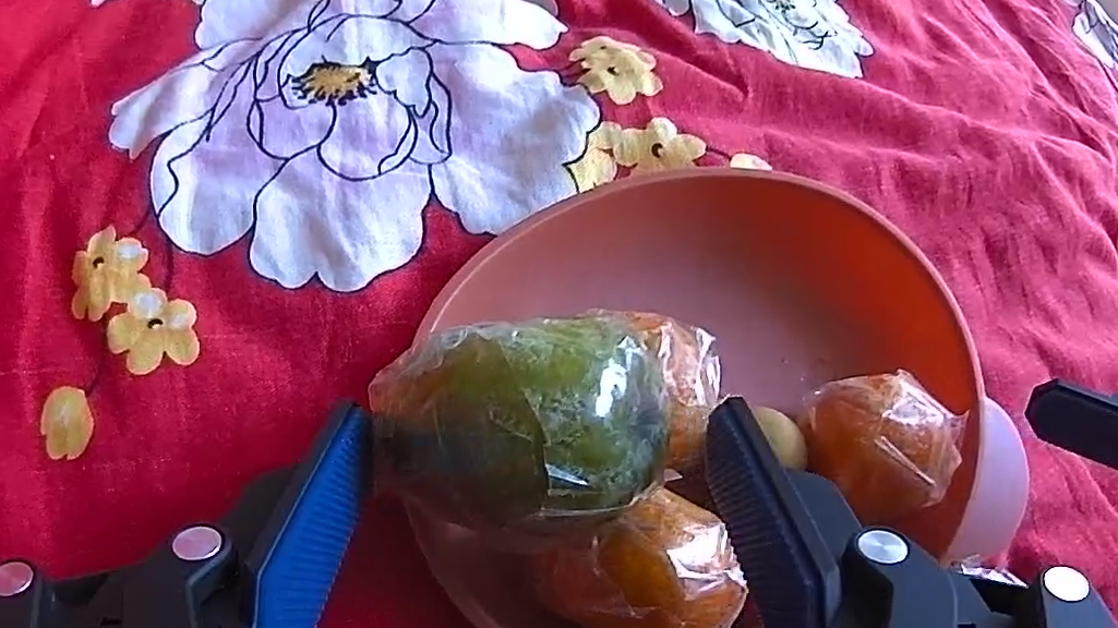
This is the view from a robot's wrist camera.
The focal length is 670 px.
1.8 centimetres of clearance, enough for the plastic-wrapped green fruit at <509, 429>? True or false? false
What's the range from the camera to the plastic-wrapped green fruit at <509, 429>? I'd say 10.1 centimetres.
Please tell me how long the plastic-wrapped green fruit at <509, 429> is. Approximately 5.1 centimetres.
